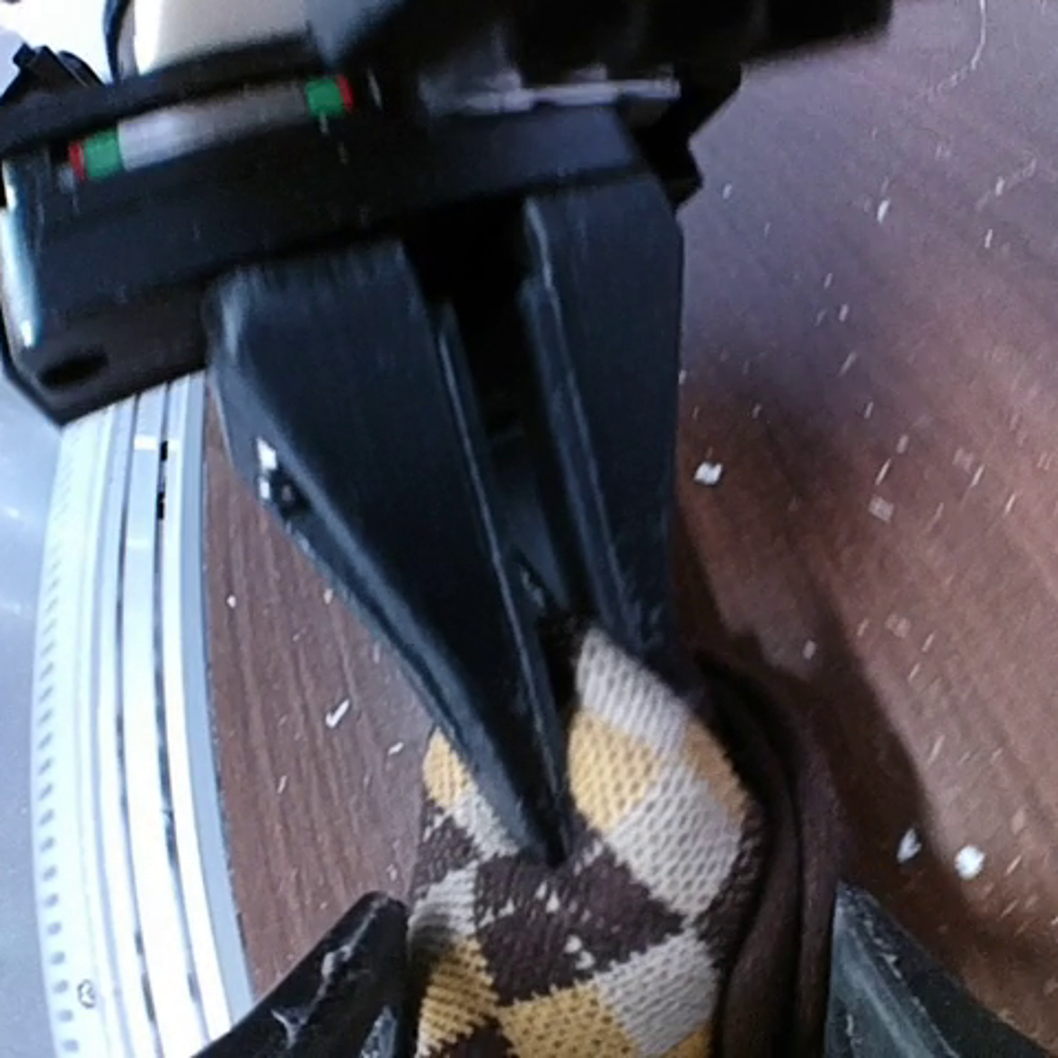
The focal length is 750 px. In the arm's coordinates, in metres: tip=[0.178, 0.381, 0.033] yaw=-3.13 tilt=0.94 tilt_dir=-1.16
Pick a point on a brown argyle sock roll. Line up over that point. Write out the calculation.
Brown argyle sock roll: at (675, 937)
Going straight down, the gripper lands at: (613, 925)
Error right in the picture ~ 0.014 m
Error up in the picture ~ 0.000 m
Picture right, in the arm's axes = (cos(yaw), sin(yaw)) = (cos(-3.13), sin(-3.13)) = (-1.000, -0.012)
Picture up, in the arm's axes = (-sin(yaw), cos(yaw)) = (0.012, -1.000)
Move = error right * picture right + error up * picture up = 0.014 * (-1.000, -0.012) + 0.000 * (0.012, -1.000) = (-0.014, 0.000) m
Target = tip + move = (0.178, 0.381) + (-0.014, 0.000) = (0.164, 0.381) m
Length of the move = sqrt((-0.014)**2 + 0.000**2) = 0.014 m
Lined up before moving (within 0.02 m)? 0.014 < 0.02, so yes
